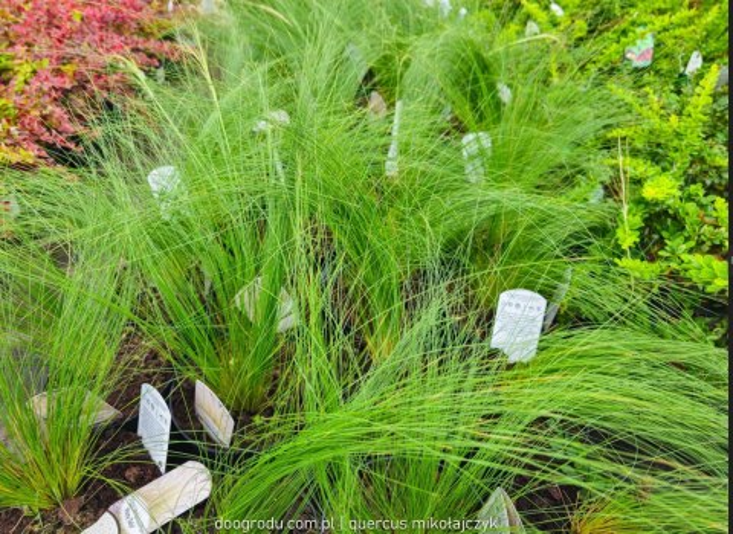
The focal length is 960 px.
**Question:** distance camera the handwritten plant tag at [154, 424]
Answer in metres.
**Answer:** 0.877 m

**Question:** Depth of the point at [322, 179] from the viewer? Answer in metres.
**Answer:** 1.034 m

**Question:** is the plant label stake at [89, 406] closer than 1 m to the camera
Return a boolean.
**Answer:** true

